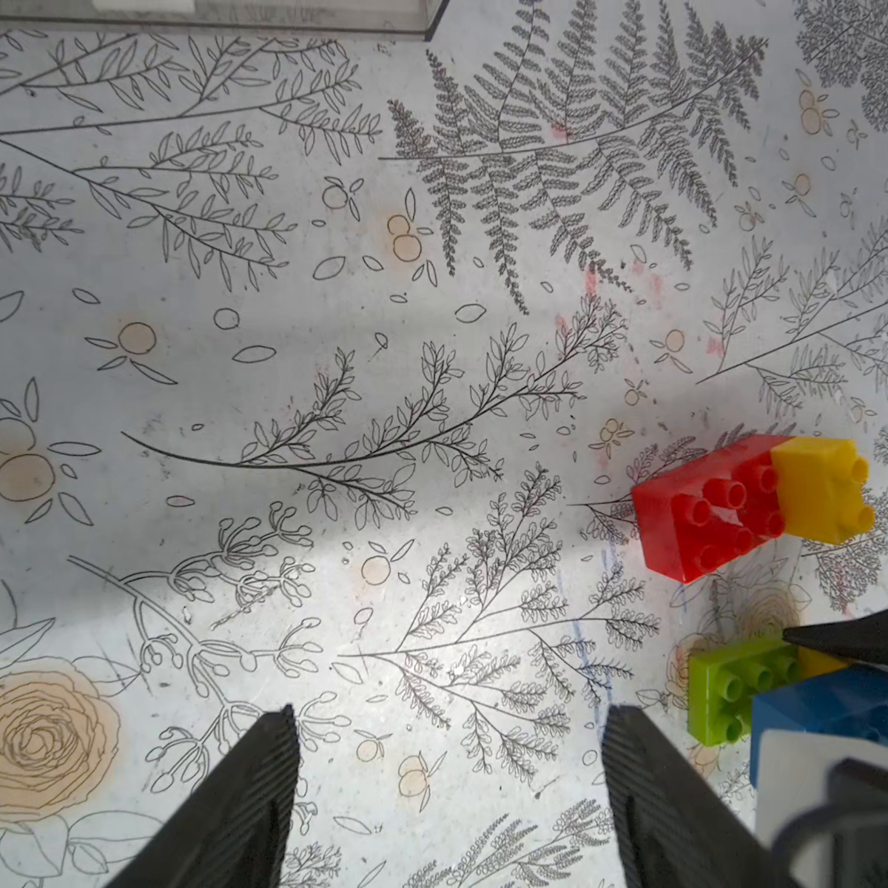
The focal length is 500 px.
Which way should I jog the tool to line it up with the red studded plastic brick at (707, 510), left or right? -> right
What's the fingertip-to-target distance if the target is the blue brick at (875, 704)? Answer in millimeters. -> around 163 millimeters
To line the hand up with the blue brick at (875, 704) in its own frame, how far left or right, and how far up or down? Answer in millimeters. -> right: 144 millimeters; down: 59 millimeters
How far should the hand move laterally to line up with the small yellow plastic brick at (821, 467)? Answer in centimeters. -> right: 12.6 centimeters
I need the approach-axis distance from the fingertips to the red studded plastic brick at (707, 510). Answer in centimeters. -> around 7.9 centimeters
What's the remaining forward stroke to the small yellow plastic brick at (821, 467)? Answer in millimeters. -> around 84 millimeters
